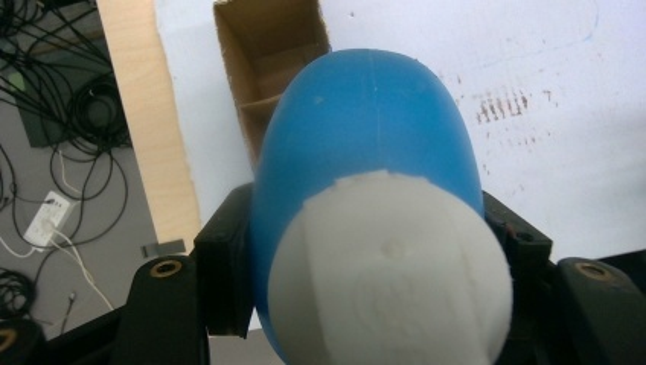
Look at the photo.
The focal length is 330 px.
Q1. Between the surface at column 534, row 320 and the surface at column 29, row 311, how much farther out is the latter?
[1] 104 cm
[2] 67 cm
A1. 1

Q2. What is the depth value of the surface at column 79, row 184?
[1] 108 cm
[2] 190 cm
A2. 1

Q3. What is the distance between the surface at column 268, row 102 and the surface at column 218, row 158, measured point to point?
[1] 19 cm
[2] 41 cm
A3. 1

